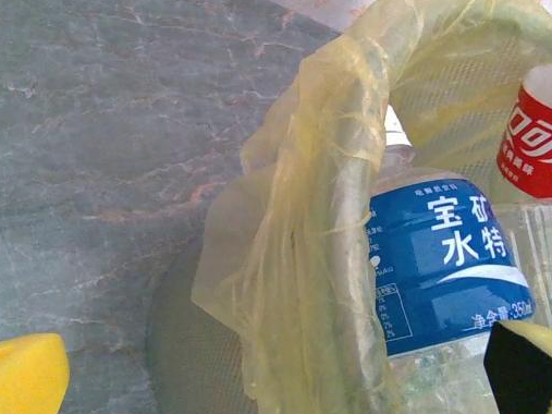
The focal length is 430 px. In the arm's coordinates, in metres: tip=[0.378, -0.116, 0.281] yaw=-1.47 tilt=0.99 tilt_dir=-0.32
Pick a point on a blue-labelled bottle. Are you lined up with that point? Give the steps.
Blue-labelled bottle: pixel (450, 281)
Spot straight below the gripper: (83, 364)
Offset right in the picture ≈ 0.054 m
Offset up in the picture ≈ 0.018 m
Picture right, in the arm's axes = (cos(yaw), sin(yaw)) = (cos(-1.47), sin(-1.47)) = (0.101, -0.995)
Picture up, in the arm's axes = (-sin(yaw), cos(yaw)) = (0.995, 0.101)
Move = offset right * picture right + offset up * picture up = 0.054 * (0.101, -0.995) + 0.018 * (0.995, 0.101) = (0.023, -0.052) m
New position = tip + move = (0.378, -0.116) + (0.023, -0.052) = (0.401, -0.168) m
Length of the move = sqrt(0.023^2 + (-0.052)^2) = 0.057 m
Lined up (within 0.02 m)? 0.057 >= 0.02, so no
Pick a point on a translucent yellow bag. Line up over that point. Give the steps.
Translucent yellow bag: pixel (444, 47)
Spot straight below the gripper: (83, 364)
Offset right in the picture ≈ 0.089 m
Offset up in the picture ≈ 0.123 m
Picture right, in the arm's axes = (cos(yaw), sin(yaw)) = (cos(-1.47), sin(-1.47)) = (0.101, -0.995)
Picture up, in the arm's axes = (-sin(yaw), cos(yaw)) = (0.995, 0.101)
Move = offset right * picture right + offset up * picture up = 0.089 * (0.101, -0.995) + 0.123 * (0.995, 0.101) = (0.131, -0.076) m
New position = tip + move = (0.378, -0.116) + (0.131, -0.076) = (0.509, -0.192) m
Length of the move = sqrt(0.131^2 + (-0.076)^2) = 0.151 m
Lined up before moving (within 0.02 m)? 0.151 >= 0.02, so no
